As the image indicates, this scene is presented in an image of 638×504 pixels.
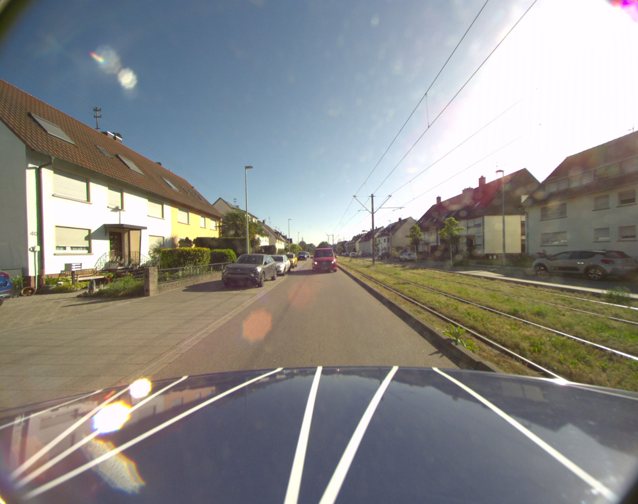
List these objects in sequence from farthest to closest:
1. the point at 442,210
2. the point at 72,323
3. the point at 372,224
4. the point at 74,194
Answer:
the point at 442,210 → the point at 372,224 → the point at 74,194 → the point at 72,323

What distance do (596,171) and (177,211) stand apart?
3530cm

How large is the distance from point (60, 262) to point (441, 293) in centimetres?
1689

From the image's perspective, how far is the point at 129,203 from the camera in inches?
562

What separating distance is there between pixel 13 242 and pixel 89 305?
18.7ft

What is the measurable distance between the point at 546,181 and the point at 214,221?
116ft

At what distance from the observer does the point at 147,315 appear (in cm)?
618

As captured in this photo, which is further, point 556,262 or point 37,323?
point 556,262

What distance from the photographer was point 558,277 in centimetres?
1299

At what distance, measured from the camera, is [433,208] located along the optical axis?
2066 inches

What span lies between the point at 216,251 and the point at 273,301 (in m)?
10.5

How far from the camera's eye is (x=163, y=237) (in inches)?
683

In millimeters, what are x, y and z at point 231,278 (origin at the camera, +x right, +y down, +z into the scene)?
(-3785, 1031, 9539)

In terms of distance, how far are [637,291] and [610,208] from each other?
1441 cm

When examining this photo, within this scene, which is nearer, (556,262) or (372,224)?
(556,262)

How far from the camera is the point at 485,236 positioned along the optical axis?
3077cm

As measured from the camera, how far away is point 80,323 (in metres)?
5.53

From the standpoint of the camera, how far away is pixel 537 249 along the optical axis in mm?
23501

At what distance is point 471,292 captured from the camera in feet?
28.5

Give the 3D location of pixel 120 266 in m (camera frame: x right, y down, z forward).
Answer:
(-12.26, 0.74, 13.79)

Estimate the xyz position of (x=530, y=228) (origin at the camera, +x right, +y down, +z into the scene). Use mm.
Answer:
(22794, -2849, 24342)

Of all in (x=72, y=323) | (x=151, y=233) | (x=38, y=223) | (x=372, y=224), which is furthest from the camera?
(x=372, y=224)

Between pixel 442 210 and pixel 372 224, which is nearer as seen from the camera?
pixel 372 224
